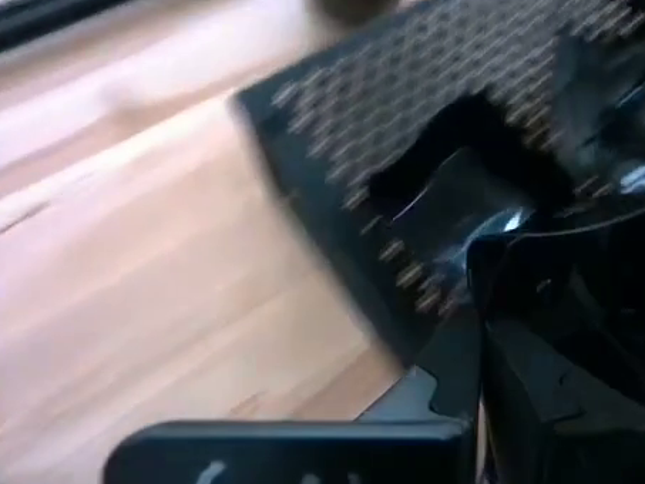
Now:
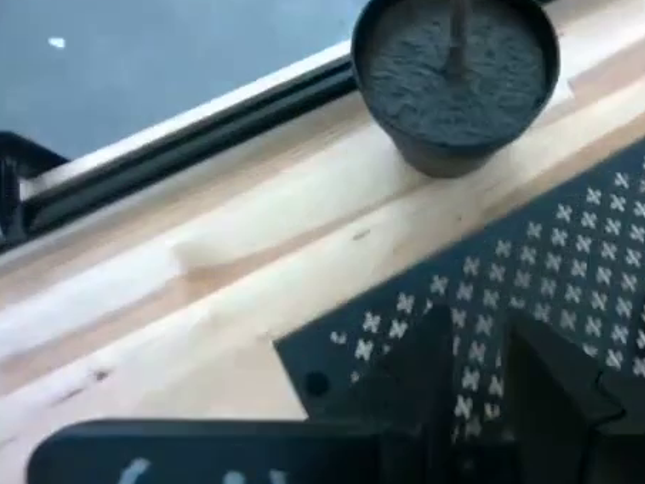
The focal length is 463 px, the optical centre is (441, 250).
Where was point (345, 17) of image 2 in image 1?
out of view
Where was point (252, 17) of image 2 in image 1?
out of view
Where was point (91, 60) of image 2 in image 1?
out of view
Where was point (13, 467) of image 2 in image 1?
out of view
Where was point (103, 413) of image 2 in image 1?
[45, 241]
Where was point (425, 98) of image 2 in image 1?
out of view
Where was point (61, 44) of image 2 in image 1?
out of view
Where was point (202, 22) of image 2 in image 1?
out of view
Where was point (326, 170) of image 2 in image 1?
[245, 17]
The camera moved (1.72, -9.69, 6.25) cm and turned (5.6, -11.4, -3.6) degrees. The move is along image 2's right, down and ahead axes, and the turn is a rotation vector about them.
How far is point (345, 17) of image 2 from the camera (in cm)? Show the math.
Same point in image 1: out of view, so can't triangulate
Estimated depth ≈ 135.5 cm
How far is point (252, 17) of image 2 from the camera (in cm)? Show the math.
Same point in image 1: out of view, so can't triangulate
Estimated depth ≈ 134.1 cm
